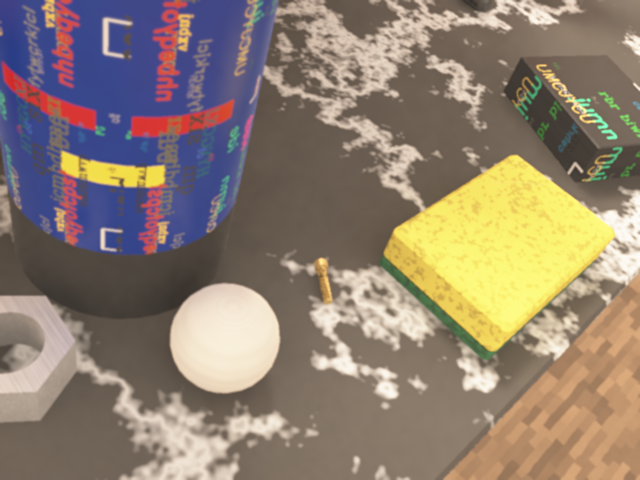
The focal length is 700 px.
Question: Is the ball located at x=224, y=338 or the bolt located at x=323, y=280 the nearer one? Format: JSON
Answer: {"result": "ball"}

Question: How far into the scene is the spot at x=269, y=100, counting from the camera in cm? Format: JSON
Answer: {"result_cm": 39.1}

Question: For the log: distance between the spot at x=478, y=234 and the spot at x=273, y=462 in cm? Format: JSON
Answer: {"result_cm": 14.0}

Question: Is the separation between the sponge located at x=495, y=253 and the camera under 10 cm? Format: JSON
Answer: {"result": false}

